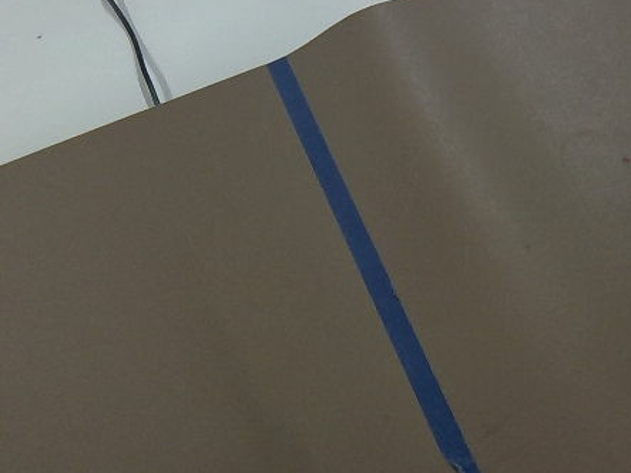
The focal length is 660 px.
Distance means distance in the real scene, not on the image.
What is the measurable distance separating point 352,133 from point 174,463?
15.9 centimetres

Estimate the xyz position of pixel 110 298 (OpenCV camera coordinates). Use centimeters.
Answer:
(-8.7, 2.7, 29.0)

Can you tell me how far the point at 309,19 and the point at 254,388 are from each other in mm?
284

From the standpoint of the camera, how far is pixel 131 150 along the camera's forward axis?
0.316 metres

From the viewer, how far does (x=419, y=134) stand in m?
0.298

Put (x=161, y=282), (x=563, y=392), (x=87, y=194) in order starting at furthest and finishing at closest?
(x=87, y=194)
(x=161, y=282)
(x=563, y=392)

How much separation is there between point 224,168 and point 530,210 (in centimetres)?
13.8

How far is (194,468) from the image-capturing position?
26.0 centimetres

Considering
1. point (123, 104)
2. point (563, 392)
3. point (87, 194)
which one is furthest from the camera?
point (123, 104)

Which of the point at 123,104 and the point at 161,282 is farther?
the point at 123,104

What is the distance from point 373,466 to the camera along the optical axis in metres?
0.250

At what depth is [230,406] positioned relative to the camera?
10.50 inches

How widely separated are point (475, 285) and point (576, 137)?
8.4 centimetres

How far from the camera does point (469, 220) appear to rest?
0.919ft

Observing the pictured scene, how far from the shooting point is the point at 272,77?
31.9 centimetres

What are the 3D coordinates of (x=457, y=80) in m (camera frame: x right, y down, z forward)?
(0.067, -0.073, 0.306)

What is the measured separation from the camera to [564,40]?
308mm

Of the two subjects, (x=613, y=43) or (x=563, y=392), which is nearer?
(x=563, y=392)

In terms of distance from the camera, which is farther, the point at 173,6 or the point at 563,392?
the point at 173,6

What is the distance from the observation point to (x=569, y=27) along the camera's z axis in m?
0.310

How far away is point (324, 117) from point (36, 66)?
0.260m

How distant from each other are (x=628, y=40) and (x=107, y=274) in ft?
0.859

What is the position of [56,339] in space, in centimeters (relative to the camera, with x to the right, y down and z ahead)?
(-10.8, 4.3, 28.7)
